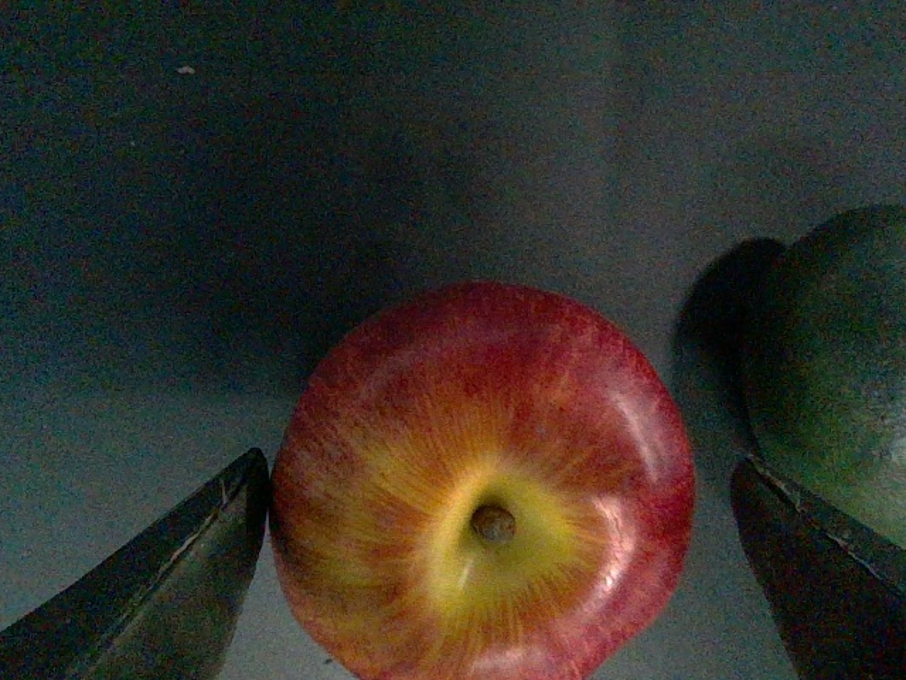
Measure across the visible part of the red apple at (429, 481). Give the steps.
Real span ≈ 6.9 cm
Endpoints: (273, 481), (692, 481)
Span in the image = 692 - 273 = 419 px
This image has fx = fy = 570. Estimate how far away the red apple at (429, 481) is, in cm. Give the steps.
Distance from the camera = focal length × real span / span in the image = 570 × 6.9 / 419 = 9.4 cm
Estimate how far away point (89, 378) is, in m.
0.141
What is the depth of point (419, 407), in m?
0.085
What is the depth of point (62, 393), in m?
0.140
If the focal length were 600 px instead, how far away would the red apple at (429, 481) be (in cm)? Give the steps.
Distance from the camera = focal length × real span / span in the image = 600 × 6.9 / 419 = 9.9 cm
